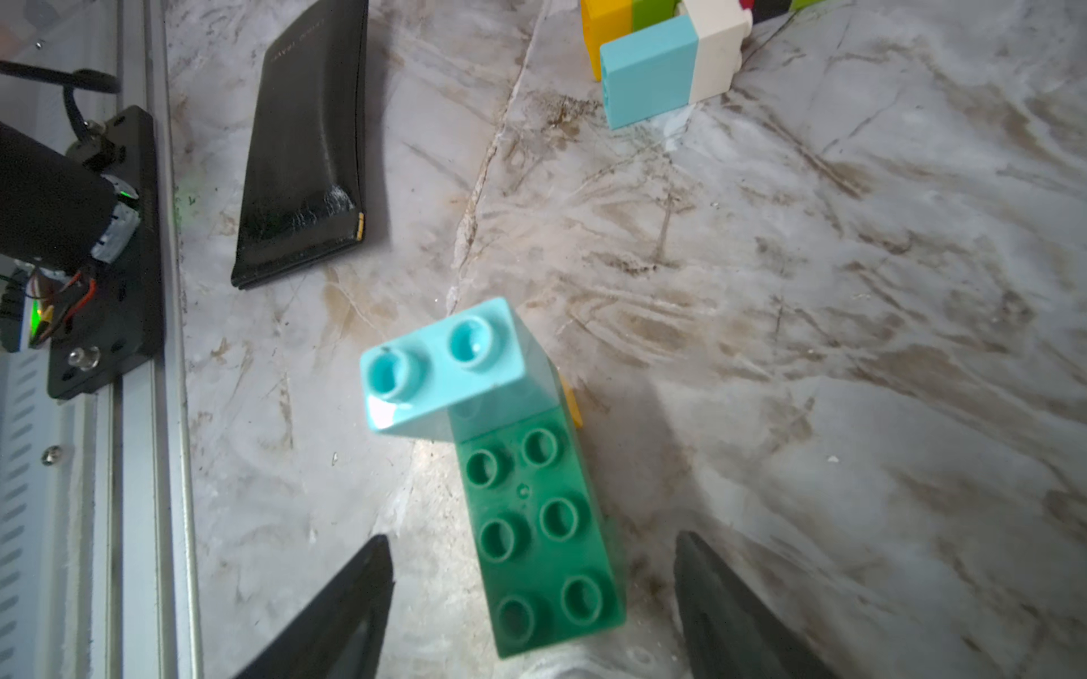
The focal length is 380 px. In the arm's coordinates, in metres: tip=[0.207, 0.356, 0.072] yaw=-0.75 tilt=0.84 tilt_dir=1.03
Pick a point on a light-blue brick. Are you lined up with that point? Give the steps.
Light-blue brick: at (647, 62)
Spot straight below the gripper: (538, 554)
Offset right in the image ~ 0.041 m
Offset up in the image ~ 0.173 m
Image right, in the arm's axes = (cos(yaw), sin(yaw)) = (cos(-0.75), sin(-0.75)) = (0.732, -0.682)
Image up, in the arm's axes = (-sin(yaw), cos(yaw)) = (0.682, 0.732)
Move = offset right * image right + offset up * image up = 0.041 * (0.732, -0.682) + 0.173 * (0.682, 0.732) = (0.148, 0.099) m
Goal = tip + move = (0.207, 0.356) + (0.148, 0.099) = (0.355, 0.455) m
Length of the move = sqrt(0.148**2 + 0.099**2) = 0.178 m
Lined up (within 0.02 m)? 0.178 >= 0.02, so no
